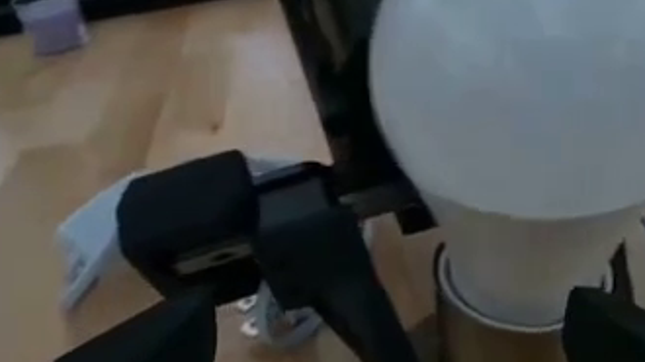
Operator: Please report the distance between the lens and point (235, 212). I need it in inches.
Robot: Approx. 6.8 in.
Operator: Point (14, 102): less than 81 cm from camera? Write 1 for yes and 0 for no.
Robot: 1
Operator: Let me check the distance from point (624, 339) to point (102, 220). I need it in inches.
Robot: Approx. 9.0 in.
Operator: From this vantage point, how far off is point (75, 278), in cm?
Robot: Approx. 26.5 cm.
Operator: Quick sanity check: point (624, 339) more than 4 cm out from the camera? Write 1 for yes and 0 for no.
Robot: 1
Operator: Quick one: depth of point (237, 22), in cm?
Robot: Approx. 51.5 cm.
